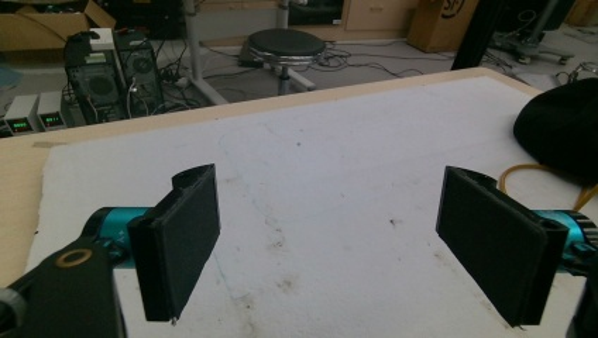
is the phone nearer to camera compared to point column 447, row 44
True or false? I don't see a phone.
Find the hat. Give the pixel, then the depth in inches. column 564, row 127, 15 inches
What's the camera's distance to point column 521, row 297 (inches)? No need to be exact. 3 inches.
